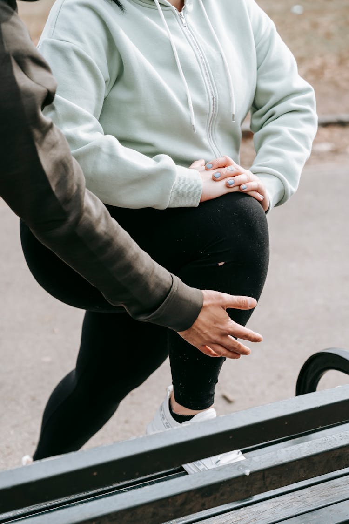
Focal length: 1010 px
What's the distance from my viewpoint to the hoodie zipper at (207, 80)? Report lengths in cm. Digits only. 228.1
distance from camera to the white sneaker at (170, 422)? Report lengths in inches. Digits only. 91.7
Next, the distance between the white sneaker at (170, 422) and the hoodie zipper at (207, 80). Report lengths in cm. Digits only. 78.4
